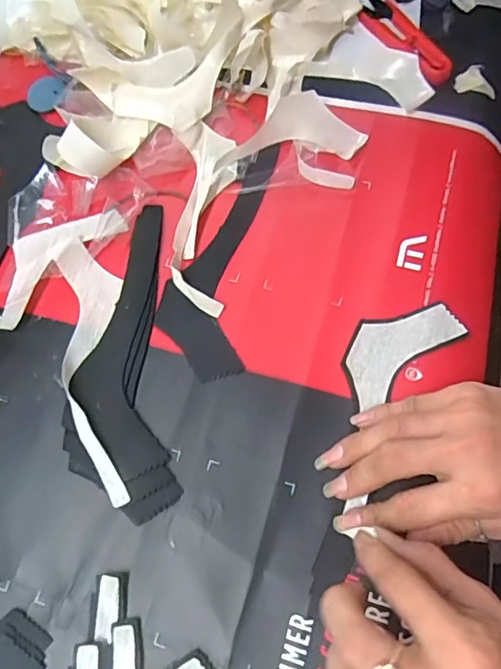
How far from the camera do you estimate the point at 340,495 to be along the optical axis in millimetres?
299

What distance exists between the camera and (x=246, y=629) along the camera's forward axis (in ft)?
0.932

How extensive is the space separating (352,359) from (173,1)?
0.337 metres

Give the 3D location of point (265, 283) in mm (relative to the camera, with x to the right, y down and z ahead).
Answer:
(10, -34, 358)

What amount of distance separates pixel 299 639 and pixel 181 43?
41.4cm

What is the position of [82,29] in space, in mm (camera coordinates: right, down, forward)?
(-127, -232, 402)

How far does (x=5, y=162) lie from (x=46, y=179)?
4.9 centimetres

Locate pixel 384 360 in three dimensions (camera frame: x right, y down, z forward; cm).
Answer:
(8.4, 1.6, 33.2)

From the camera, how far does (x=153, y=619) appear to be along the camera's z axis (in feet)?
0.948

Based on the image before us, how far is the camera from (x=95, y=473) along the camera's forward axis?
1.031 feet

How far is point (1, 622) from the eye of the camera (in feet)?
0.951

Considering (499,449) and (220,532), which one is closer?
(499,449)

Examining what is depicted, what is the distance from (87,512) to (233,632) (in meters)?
0.106

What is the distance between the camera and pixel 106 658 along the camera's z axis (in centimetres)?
28.0

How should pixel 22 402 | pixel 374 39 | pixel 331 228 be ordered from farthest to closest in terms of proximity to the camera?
pixel 374 39 → pixel 331 228 → pixel 22 402

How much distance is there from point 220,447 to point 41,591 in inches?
4.97

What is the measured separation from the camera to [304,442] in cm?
31.9

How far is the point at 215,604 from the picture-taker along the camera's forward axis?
289mm

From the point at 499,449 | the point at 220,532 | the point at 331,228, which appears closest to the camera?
the point at 499,449

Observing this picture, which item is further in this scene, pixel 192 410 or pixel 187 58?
pixel 187 58

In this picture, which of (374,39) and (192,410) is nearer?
(192,410)

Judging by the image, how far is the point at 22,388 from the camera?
13.31 inches

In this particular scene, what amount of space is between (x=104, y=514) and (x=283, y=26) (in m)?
0.374
